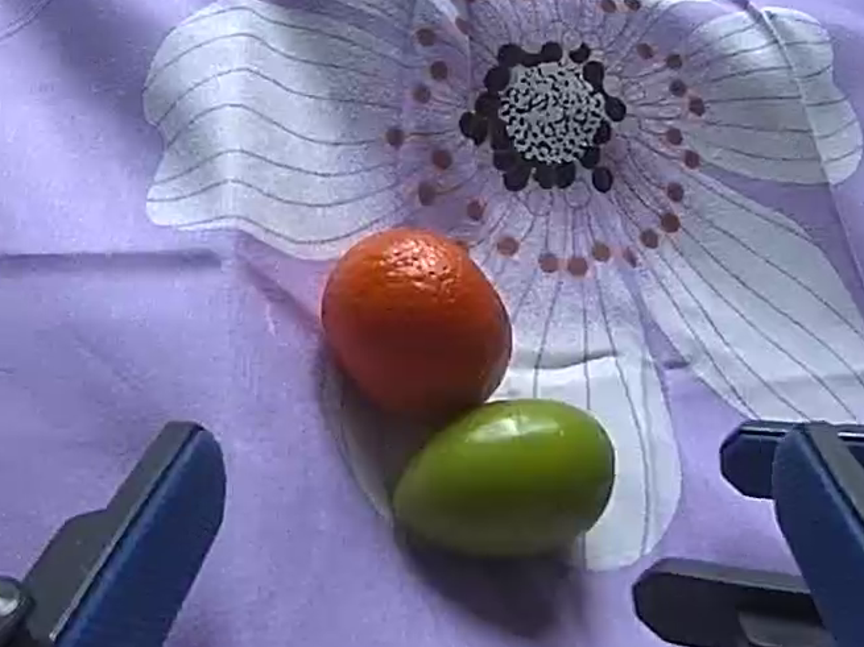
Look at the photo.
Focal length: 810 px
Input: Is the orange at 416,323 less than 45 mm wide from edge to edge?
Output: Yes.
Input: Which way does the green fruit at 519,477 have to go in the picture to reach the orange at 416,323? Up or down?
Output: Up.
